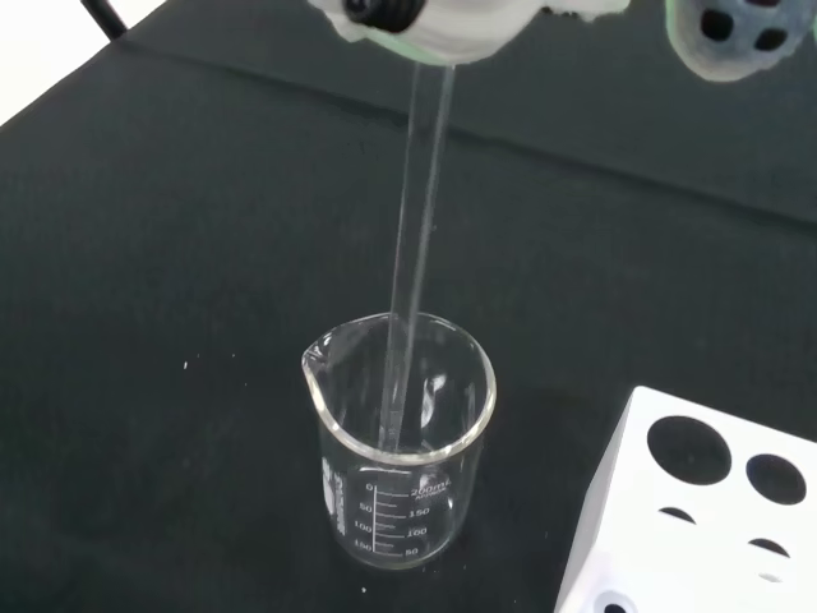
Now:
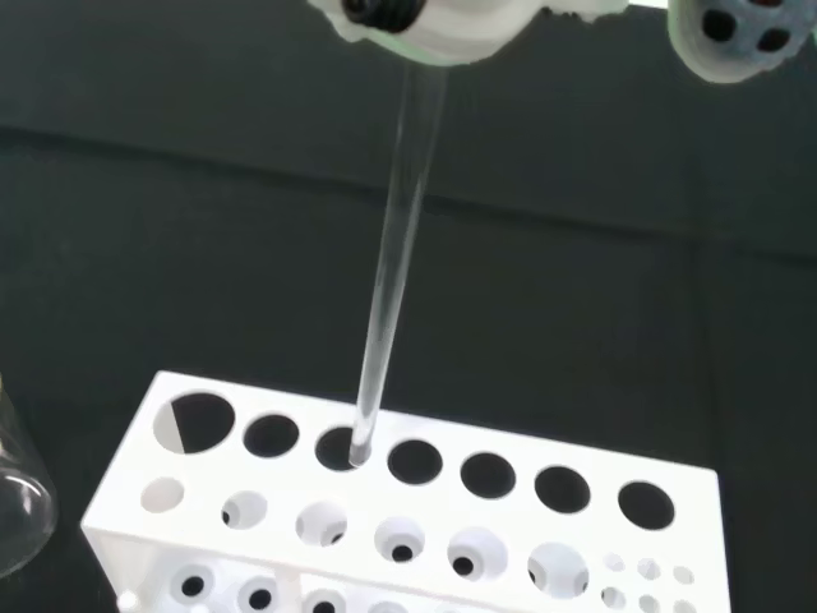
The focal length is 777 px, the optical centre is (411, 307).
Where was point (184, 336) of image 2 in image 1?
[562, 340]
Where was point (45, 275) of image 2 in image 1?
[417, 257]
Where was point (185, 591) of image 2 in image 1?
out of view
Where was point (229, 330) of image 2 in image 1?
[607, 340]
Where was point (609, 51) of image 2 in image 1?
out of view
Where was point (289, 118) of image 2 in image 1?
[639, 121]
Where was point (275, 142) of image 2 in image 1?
[628, 145]
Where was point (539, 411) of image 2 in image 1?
out of view
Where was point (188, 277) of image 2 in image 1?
[557, 278]
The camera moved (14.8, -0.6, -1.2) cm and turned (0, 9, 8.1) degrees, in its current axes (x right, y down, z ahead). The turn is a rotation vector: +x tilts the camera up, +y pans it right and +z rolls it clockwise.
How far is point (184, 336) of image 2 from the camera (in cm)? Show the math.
Match in image 1: (562, 340)
Lens distortion: small
With the camera's turn undone = (562, 340) rotated by (0, -9, -8.1) degrees = (442, 327)
Disparity in x = 442 - 184 = 258 px
Pixels from centre = 442 - 411 = 31 px
Depth = (focal length · move right - pixels from centre · move ahead) / disparity = (777 · 14.8 - 31 · (-1.2)) / 258 = (11499.6 - (-37.2)) / 258 = 11536.8 / 258 = 44.7 cm
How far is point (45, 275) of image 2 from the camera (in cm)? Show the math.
Match in image 1: (417, 257)
Lens distortion: small
With the camera's turn undone = (417, 257) rotated by (0, -9, -8.1) degrees = (287, 265)
Disparity in x = 287 - 45 = 242 px
Pixels from centre = 287 - 411 = -124 px
Depth = (focal length · move right - pixels from centre · move ahead) / disparity = (777 · 14.8 - (-124) · (-1.2)) / 242 = (11499.6 - 148.8) / 242 = 11350.8 / 242 = 46.9 cm
